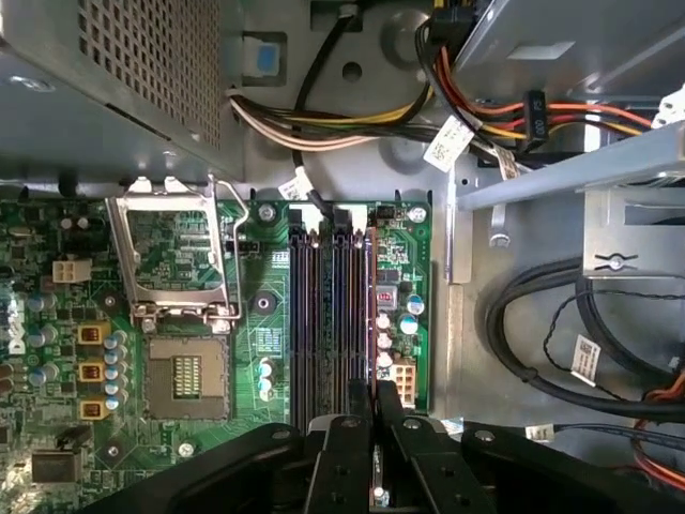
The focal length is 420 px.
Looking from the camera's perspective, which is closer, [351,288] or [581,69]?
[581,69]

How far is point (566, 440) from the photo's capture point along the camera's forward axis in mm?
222

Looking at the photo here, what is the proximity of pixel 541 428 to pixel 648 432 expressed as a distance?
1.97 inches

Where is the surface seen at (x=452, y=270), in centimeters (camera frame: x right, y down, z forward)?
(5.4, 0.4, 21.1)

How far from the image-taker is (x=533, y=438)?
0.192 metres

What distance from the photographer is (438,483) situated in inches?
3.22

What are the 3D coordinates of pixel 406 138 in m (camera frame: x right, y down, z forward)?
(0.031, -0.062, 0.212)

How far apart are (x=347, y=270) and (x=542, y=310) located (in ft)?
0.353

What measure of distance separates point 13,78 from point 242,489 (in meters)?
0.091

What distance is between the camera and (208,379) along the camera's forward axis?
20.6cm

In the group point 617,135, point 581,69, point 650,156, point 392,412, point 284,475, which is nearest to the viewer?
point 650,156

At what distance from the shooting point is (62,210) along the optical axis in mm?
201

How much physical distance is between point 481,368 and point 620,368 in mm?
72

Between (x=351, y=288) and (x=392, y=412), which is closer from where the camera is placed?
(x=392, y=412)

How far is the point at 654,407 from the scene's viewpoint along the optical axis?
0.618ft

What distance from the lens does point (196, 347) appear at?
205 millimetres

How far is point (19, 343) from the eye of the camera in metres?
0.205
